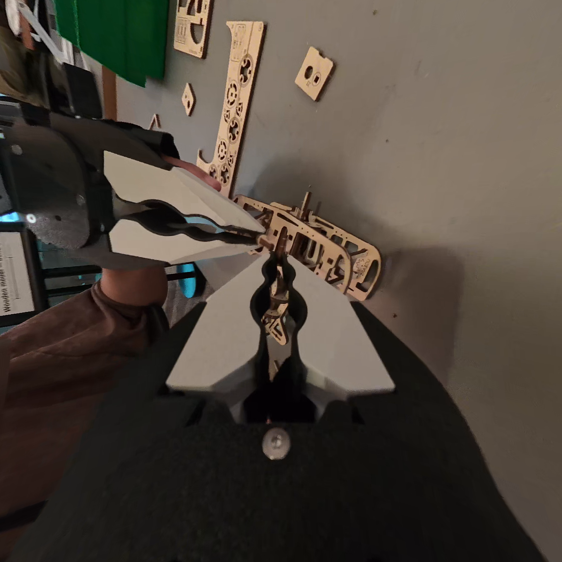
The surface at (405, 333) and the surface at (28, 136) are 10 inches apart.
The surface at (257, 41) and the surface at (33, 396) are 19 inches apart.
The surface at (332, 232) and the surface at (532, 199) are 4 inches apart.
The distance between the lens and the surface at (532, 199) is 4 inches.
From the look of it, the surface at (405, 333) is 6 inches from the camera.
The distance from the camera to the surface at (33, 396) is 12 inches.
The nearer to the camera, of the surface at (28, 136) and the surface at (523, 213), is the surface at (523, 213).
